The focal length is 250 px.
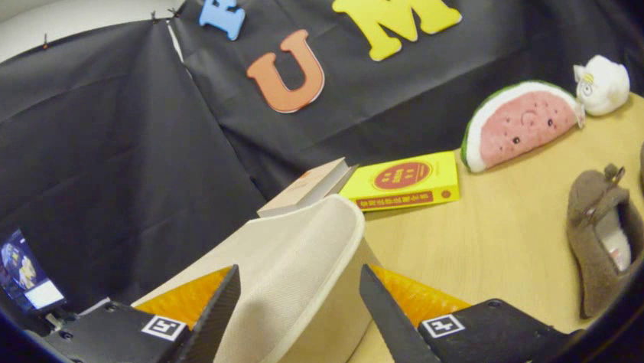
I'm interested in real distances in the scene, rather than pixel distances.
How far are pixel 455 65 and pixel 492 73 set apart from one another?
0.13 meters

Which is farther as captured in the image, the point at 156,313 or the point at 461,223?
the point at 461,223

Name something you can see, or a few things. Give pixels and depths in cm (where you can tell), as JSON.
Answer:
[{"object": "brown fuzzy shoe", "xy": [601, 244]}, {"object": "yellow book", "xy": [408, 181], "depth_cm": 47.3}, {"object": "small lit screen", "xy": [21, 272]}, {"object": "white plush", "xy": [601, 85]}, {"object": "wooden table", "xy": [498, 244], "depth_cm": 25.0}, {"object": "tan book", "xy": [307, 185], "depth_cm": 63.4}]

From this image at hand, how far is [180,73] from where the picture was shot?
95.2 cm

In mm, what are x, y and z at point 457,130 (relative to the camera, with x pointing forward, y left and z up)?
(684, -436, 172)

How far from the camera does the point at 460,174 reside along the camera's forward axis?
46.5 centimetres

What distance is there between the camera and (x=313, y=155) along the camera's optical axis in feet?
3.18

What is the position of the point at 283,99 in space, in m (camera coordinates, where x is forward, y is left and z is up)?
(0.915, 0.151, 0.370)

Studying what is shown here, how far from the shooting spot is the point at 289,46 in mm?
795

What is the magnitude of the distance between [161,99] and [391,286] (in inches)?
46.67

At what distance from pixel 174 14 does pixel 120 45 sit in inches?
17.11

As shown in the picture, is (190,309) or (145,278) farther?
(145,278)

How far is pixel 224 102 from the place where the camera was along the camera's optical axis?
1010 millimetres

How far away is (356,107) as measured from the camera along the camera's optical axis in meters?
0.80

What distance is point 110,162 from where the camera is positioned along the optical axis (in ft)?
2.37

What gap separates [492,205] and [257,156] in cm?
97.5

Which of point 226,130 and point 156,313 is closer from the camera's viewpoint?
point 156,313

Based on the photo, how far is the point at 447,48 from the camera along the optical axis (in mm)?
574
